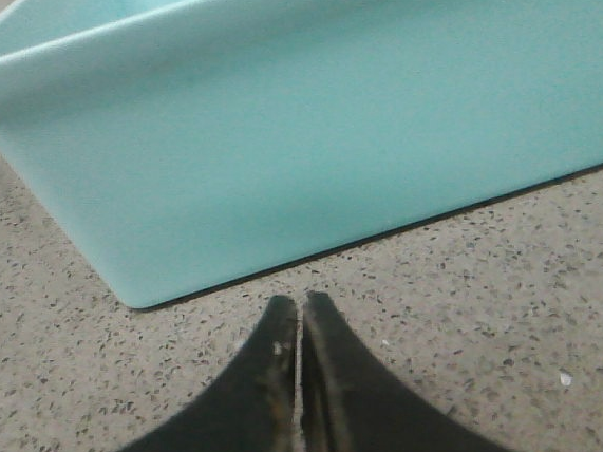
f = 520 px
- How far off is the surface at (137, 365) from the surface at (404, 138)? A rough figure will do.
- 0.12 meters
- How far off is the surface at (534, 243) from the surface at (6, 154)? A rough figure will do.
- 0.17 meters
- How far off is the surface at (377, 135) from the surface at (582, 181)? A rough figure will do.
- 0.09 meters
